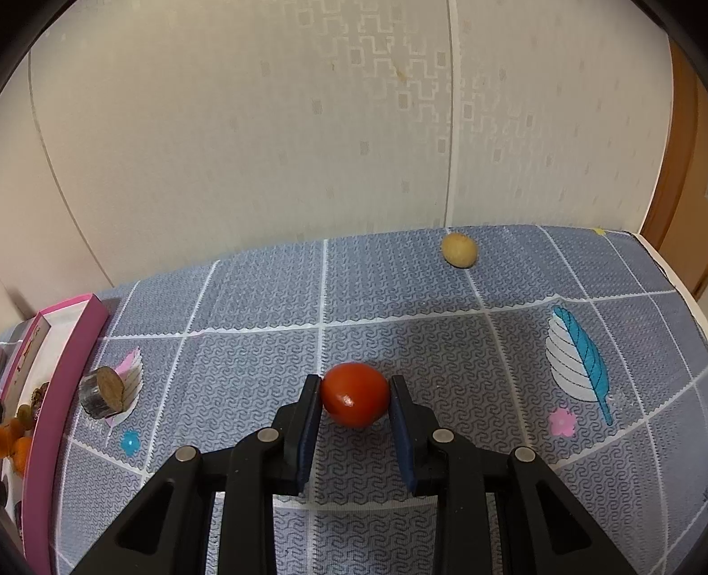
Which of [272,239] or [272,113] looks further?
[272,239]

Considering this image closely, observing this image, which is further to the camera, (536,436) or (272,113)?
(272,113)

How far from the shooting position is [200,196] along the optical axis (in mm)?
200

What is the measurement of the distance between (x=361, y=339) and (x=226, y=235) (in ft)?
0.525

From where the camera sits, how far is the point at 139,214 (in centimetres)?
19.5

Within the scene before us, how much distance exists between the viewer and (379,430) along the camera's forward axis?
12.9cm

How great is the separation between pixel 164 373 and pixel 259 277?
4.19 inches

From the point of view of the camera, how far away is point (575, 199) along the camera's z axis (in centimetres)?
24.0

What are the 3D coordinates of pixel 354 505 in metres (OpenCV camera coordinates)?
(0.000, 0.104, 0.102)

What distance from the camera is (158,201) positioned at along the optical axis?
19.2 centimetres

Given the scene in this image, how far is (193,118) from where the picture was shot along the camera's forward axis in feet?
0.500

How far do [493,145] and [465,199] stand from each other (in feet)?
0.201

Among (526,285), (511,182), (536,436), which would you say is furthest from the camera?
(511,182)

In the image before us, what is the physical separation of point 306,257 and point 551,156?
0.264 m

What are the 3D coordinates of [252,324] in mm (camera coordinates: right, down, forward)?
(-70, 25, 181)

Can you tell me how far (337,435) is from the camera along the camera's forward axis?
12.9cm

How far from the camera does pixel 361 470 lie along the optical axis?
0.378 ft
